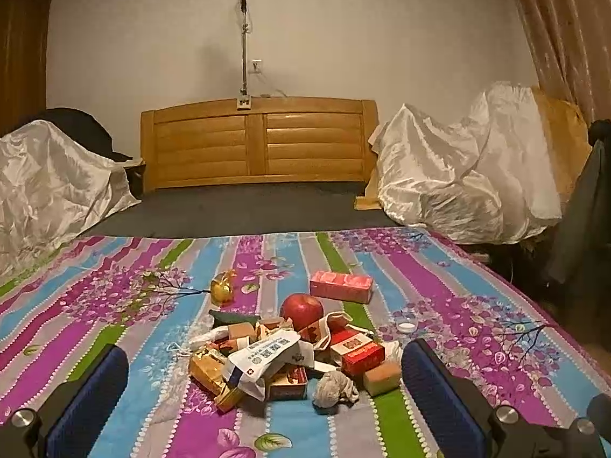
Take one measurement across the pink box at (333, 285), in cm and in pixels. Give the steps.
Real size ≈ 14.1 cm
Edges: (309, 282), (372, 290)
Apparent size = √((372 − 309)² + (290 − 282)²) = 64 px
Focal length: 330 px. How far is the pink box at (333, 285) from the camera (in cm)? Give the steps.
Depth = focal length × real size / apparent size = 330 × 14.1 / 64 = 72.7 cm
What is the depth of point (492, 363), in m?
0.426
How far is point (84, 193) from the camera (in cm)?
151.3
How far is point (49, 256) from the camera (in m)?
1.021
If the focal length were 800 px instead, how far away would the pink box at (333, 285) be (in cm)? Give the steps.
Depth = focal length × real size / apparent size = 800 × 14.1 / 64 = 176.2 cm
